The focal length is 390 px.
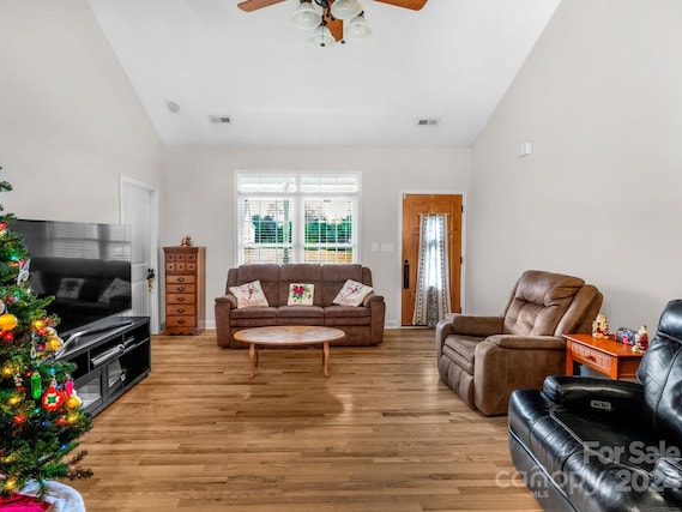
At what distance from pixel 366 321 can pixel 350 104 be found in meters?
2.75

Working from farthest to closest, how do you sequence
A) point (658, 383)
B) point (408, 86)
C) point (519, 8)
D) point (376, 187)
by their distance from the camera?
1. point (376, 187)
2. point (408, 86)
3. point (519, 8)
4. point (658, 383)

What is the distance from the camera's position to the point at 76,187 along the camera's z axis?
3375 mm

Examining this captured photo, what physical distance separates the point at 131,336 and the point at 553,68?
4.75 meters

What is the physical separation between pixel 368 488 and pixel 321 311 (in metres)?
2.86

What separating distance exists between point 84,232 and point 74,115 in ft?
3.96

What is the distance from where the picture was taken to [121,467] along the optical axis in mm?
2183

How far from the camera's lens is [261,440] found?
8.23ft

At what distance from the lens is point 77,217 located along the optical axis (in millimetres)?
3390

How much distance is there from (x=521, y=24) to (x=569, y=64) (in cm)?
73

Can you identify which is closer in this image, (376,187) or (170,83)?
(170,83)

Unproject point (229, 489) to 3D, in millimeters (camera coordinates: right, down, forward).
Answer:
(-591, 1234, 2012)

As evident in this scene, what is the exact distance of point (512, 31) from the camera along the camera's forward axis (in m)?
4.07

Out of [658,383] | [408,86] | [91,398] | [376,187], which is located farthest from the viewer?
[376,187]

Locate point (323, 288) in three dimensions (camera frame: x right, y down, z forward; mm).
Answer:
(-257, 447, 5318)

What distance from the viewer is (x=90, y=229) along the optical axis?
9.82 feet

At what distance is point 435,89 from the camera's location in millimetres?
4738

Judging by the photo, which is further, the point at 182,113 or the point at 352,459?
the point at 182,113

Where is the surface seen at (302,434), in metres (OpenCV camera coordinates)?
(-0.26, 1.20, 2.59)

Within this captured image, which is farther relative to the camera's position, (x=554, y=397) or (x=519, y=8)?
(x=519, y=8)

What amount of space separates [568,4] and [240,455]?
4662 millimetres

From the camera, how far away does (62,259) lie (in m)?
2.65

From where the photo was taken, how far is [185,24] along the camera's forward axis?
3.77 metres
